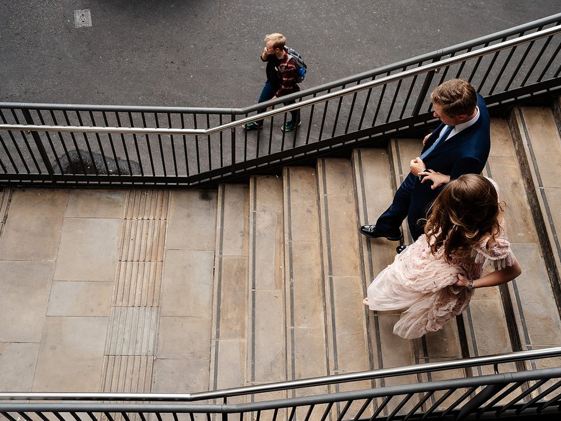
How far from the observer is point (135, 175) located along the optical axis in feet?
19.6

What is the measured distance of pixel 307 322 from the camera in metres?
4.88

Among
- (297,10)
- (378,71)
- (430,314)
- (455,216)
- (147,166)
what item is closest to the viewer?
(455,216)

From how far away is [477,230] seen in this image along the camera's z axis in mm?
2921

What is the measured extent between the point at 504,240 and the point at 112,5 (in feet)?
22.6

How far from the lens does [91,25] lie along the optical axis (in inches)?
287

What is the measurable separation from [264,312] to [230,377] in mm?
722

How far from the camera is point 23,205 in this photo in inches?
230

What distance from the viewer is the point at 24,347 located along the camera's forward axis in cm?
509

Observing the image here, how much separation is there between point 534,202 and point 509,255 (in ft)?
6.67

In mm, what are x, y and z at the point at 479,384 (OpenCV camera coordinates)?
(1270, 1113, 3133)

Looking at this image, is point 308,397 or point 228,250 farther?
point 228,250

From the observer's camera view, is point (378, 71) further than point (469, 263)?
Yes

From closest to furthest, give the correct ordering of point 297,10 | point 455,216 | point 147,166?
point 455,216 < point 147,166 < point 297,10

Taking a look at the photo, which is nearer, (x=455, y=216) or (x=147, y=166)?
(x=455, y=216)

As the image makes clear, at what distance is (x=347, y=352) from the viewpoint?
459 centimetres

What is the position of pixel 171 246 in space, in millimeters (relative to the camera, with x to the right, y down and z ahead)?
(-1286, 424, 5732)

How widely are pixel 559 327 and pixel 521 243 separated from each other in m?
0.82

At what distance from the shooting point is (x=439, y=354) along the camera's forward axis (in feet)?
14.2

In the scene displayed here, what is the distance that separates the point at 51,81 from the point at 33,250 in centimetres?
255

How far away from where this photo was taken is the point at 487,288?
14.9 ft

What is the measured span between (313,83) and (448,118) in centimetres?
365

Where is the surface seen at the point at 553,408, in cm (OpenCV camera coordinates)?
(207, 150, 372)
